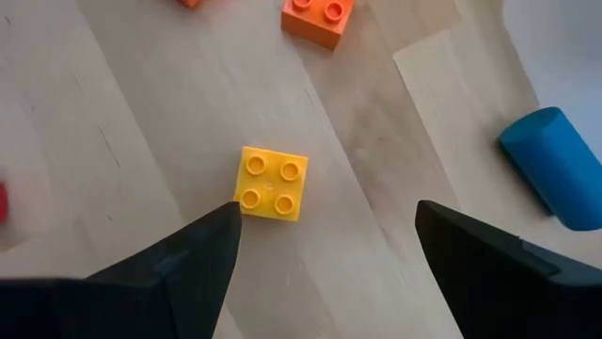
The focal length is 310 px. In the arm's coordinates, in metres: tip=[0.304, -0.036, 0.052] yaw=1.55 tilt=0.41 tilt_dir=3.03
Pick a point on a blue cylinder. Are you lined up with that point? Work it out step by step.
Blue cylinder: pixel (555, 165)
Spot straight below the gripper: (316, 209)
Gap right in the image ≈ 0.121 m
Gap up in the image ≈ 0.024 m
Image right, in the arm's axes = (cos(yaw), sin(yaw)) = (cos(1.55), sin(1.55)) = (0.021, 1.000)
Image up, in the arm's axes = (-sin(yaw), cos(yaw)) = (-1.000, 0.021)
Move = gap right × image right + gap up × image up = 0.121 × (0.021, 1.000) + 0.024 × (-1.000, 0.021) = (-0.021, 0.122) m
Target = tip + move = (0.304, -0.036) + (-0.021, 0.122) = (0.283, 0.086) m
Length of the move = √((-0.021)² + 0.122²) = 0.124 m
Lined up (within 0.02 m)? 0.124 ≥ 0.02, so no
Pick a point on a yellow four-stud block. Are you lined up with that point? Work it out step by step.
Yellow four-stud block: pixel (273, 184)
Spot straight below the gripper: (316, 209)
Gap right in the image ≈ -0.022 m
Gap up in the image ≈ 0.014 m
Image right, in the arm's axes = (cos(yaw), sin(yaw)) = (cos(1.55), sin(1.55)) = (0.021, 1.000)
Image up, in the arm's axes = (-sin(yaw), cos(yaw)) = (-1.000, 0.021)
Move = gap right × image right + gap up × image up = -0.022 × (0.021, 1.000) + 0.014 × (-1.000, 0.021) = (-0.014, -0.022) m
Target = tip + move = (0.304, -0.036) + (-0.014, -0.022) = (0.290, -0.058) m
Length of the move = √((-0.014)² + (-0.022)²) = 0.026 m
Lined up (within 0.02 m)? 0.026 ≥ 0.02, so no
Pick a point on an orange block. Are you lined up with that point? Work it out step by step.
Orange block: pixel (320, 19)
Spot straight below the gripper: (316, 209)
Gap right in the image ≈ 0.000 m
Gap up in the image ≈ 0.093 m
Image right, in the arm's axes = (cos(yaw), sin(yaw)) = (cos(1.55), sin(1.55)) = (0.021, 1.000)
Image up, in the arm's axes = (-sin(yaw), cos(yaw)) = (-1.000, 0.021)
Move = gap right × image right + gap up × image up = 0.000 × (0.021, 1.000) + 0.093 × (-1.000, 0.021) = (-0.093, 0.002) m
Target = tip + move = (0.304, -0.036) + (-0.093, 0.002) = (0.211, -0.034) m
Length of the move = √((-0.093)² + 0.002²) = 0.093 m
Lined up (within 0.02 m)? 0.093 ≥ 0.02, so no
